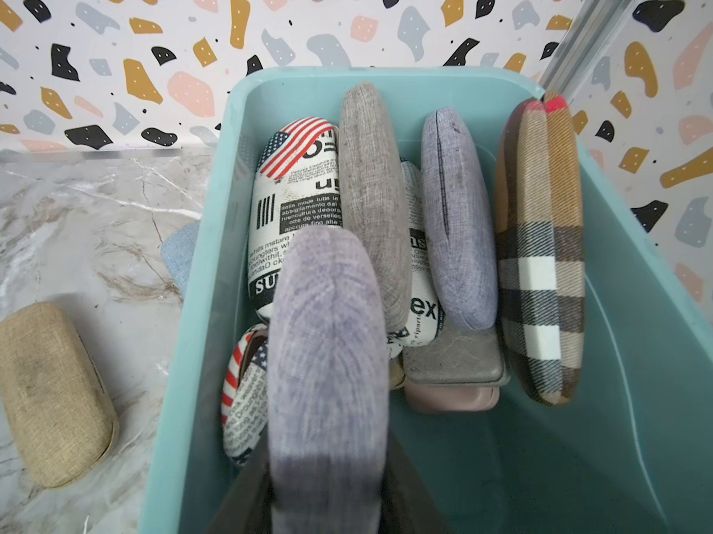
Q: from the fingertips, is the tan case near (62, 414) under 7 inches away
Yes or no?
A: No.
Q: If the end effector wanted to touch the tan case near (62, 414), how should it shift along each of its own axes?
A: Left: 8.2 inches, down: 4.4 inches, forward: 3.8 inches.
